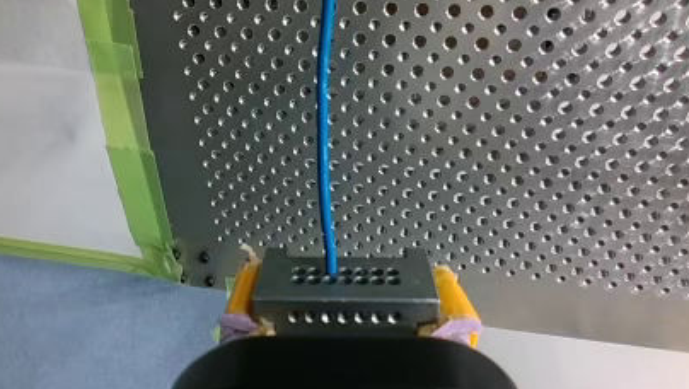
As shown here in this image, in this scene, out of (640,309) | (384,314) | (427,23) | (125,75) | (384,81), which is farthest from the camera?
(640,309)

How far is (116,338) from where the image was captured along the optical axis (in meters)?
0.62

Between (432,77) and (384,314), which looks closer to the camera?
(384,314)

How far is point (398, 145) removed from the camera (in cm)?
39.0

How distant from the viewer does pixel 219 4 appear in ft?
1.17

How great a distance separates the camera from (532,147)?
1.217ft

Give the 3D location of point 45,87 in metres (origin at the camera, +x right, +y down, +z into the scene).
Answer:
(-0.248, -0.088, 0.428)

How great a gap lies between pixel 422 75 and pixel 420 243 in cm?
14.7

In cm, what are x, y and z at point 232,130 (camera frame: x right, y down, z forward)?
(-9.0, -5.1, 41.2)

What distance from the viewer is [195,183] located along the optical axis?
447mm

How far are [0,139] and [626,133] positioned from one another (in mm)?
522

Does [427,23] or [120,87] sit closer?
[427,23]

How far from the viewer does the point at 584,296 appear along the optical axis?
1.426ft

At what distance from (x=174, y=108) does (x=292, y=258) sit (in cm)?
32.0

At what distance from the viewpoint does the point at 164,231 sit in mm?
487

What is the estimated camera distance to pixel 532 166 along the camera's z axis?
37.9 centimetres

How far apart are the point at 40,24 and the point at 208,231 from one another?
21.2cm

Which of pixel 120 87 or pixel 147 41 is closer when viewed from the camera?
pixel 147 41

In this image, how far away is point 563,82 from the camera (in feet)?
1.12

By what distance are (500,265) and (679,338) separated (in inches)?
6.59

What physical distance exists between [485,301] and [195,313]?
0.34m

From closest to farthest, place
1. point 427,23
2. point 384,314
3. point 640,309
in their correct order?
point 384,314 < point 427,23 < point 640,309

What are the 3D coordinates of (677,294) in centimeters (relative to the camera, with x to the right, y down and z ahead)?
(26.9, 8.0, 41.6)
